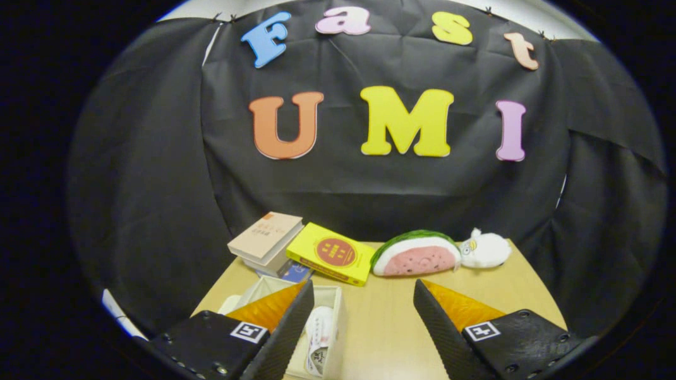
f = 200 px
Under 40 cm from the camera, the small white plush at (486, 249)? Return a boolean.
false
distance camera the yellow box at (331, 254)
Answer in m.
0.619 m
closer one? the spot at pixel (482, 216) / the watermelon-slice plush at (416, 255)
the watermelon-slice plush at (416, 255)
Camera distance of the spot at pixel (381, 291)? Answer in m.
0.528 m
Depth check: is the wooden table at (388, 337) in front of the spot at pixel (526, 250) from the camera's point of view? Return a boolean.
true
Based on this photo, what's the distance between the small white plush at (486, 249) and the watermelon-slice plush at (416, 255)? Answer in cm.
25.6 cm
